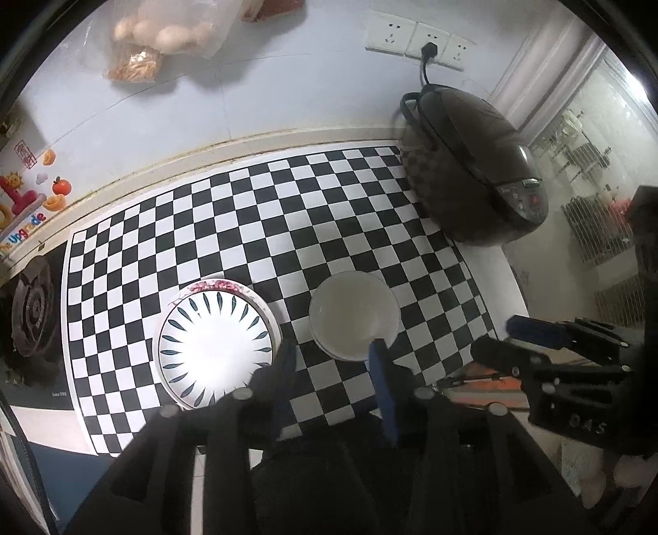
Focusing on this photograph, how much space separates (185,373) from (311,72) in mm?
526

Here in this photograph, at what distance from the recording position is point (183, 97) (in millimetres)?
288

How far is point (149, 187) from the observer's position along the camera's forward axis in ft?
1.360

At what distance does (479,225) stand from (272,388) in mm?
398

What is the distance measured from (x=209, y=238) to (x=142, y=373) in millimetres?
256

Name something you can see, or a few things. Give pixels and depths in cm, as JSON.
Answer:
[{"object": "checkered mat", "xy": [288, 214], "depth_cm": 43.5}, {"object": "white bowl", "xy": [354, 315], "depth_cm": 29.3}, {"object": "leaf-patterned plate", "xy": [214, 342], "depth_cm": 32.8}, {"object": "red-flowered plate", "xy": [218, 285], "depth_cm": 33.8}]

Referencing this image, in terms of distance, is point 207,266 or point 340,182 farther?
point 340,182

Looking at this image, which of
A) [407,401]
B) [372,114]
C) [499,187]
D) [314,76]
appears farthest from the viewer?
[372,114]

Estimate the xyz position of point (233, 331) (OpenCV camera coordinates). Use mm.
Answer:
(-138, 74, 335)

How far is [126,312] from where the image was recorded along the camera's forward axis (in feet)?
1.069

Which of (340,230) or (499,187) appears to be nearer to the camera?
(499,187)

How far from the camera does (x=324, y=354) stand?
361 millimetres

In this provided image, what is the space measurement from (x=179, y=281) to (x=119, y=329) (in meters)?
0.150

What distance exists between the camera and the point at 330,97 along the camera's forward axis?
0.400m

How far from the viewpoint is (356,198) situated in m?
0.469

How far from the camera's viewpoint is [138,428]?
0.263 m

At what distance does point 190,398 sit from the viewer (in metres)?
0.280

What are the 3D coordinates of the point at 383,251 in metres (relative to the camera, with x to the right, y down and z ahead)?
(0.091, -0.049, 0.437)
